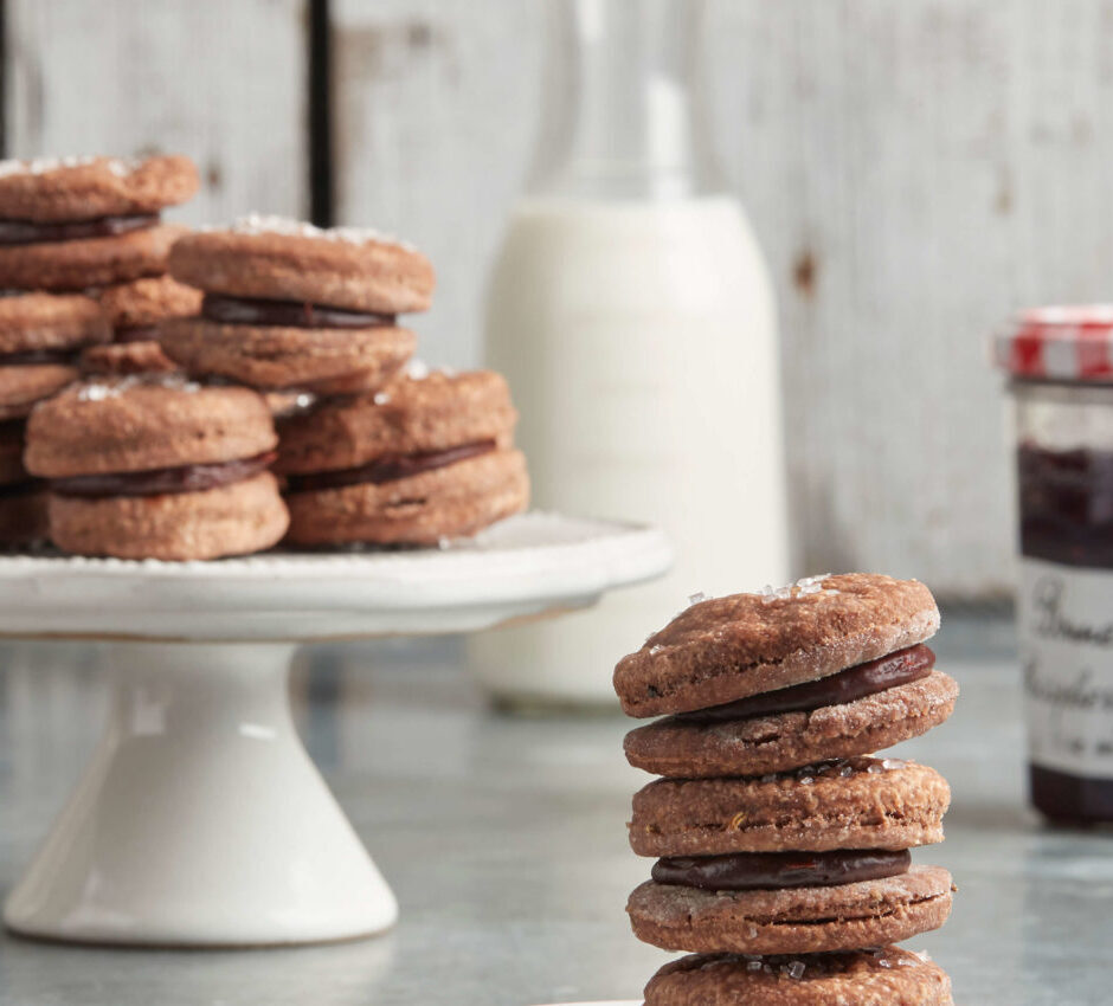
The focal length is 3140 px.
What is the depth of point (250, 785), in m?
0.683
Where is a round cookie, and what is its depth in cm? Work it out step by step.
Position in the image: (791, 733)
Opposite edges: (630, 761), (952, 707)
Size in pixels = √((952 − 630)² + (761 − 707)²) = 326 px
Actual size ≈ 5.6 cm
Distance from the camera = focal length × actual size / size in pixels = 3140 × 5.6 / 326 = 53.9 cm
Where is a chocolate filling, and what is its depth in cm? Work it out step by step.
Position in the image: (825, 688)
Opposite edges: (679, 718), (934, 659)
Size in pixels = √((934 − 679)² + (718 − 659)²) = 262 px
Actual size ≈ 4.5 cm
Distance from the camera = focal length × actual size / size in pixels = 3140 × 4.5 / 262 = 53.9 cm
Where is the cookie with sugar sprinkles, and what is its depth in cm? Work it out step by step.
Position in the image: (773, 642)
Opposite edges: (615, 684), (932, 599)
Size in pixels = √((932 − 615)² + (684 − 599)²) = 328 px
Actual size ≈ 5.6 cm
Distance from the camera = focal length × actual size / size in pixels = 3140 × 5.6 / 328 = 53.6 cm
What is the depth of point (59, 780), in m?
0.851
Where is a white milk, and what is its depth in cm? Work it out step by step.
Position in the image: (637, 413)
Opposite edges: (612, 697), (648, 204)
Size in pixels = √((648 − 612)² + (697 − 204)²) = 494 px
Actual size ≈ 14.5 cm
Distance from the camera = focal length × actual size / size in pixels = 3140 × 14.5 / 494 = 92.2 cm
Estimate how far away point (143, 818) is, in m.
0.679
